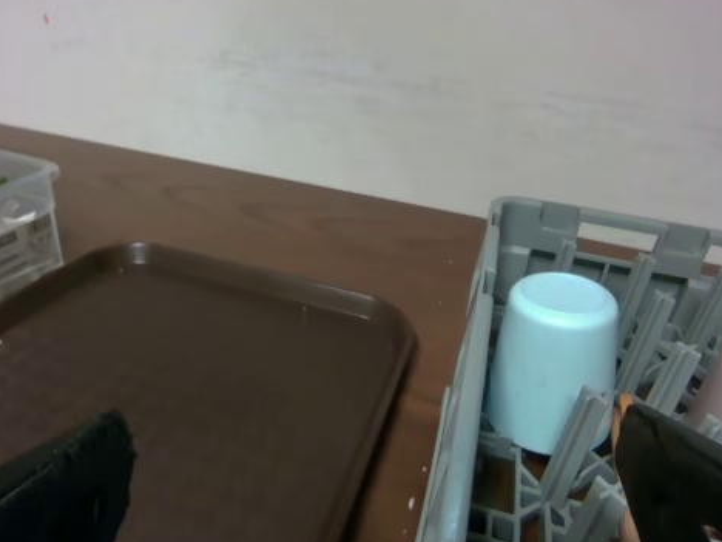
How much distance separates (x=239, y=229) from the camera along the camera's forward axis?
539 millimetres

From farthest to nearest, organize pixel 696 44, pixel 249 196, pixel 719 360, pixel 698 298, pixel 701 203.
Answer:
pixel 249 196 → pixel 701 203 → pixel 696 44 → pixel 698 298 → pixel 719 360

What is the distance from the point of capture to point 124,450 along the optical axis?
0.094 metres

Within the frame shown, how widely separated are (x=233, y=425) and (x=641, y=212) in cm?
47.6

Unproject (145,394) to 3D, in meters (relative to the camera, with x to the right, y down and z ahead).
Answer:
(-0.140, 0.080, 0.325)

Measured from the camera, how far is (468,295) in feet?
1.502

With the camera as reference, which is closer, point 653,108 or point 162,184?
point 653,108

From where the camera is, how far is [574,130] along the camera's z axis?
1.729 feet

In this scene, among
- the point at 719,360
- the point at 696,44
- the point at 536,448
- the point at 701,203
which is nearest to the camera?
the point at 719,360

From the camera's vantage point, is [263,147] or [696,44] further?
[263,147]

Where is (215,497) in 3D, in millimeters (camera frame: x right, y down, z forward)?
(-77, 121, 266)

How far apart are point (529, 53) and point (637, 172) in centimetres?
16.9

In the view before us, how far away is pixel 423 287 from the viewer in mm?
463

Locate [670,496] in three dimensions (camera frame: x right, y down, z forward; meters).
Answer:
(0.050, 0.036, 0.080)

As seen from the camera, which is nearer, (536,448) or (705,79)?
(536,448)

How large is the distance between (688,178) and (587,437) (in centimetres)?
40.3

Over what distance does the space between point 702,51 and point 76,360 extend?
0.593 meters

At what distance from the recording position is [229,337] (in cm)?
38.1

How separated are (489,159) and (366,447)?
38.4 centimetres

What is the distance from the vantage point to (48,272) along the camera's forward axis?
1.337 feet

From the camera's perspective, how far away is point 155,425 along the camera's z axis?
11.96 inches

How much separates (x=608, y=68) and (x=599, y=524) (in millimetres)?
450

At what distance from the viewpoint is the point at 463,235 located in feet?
1.854
